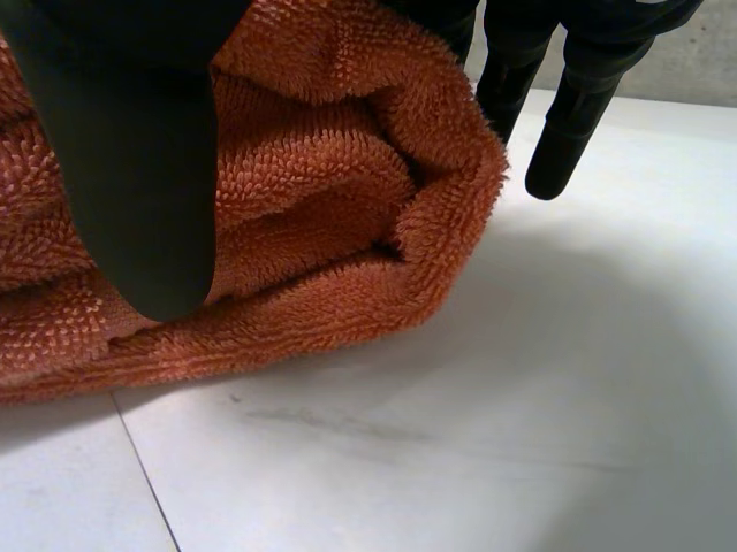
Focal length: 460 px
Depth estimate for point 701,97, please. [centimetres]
43.8 cm
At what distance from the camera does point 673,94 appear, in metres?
0.456 m
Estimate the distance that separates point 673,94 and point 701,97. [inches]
1.0 in
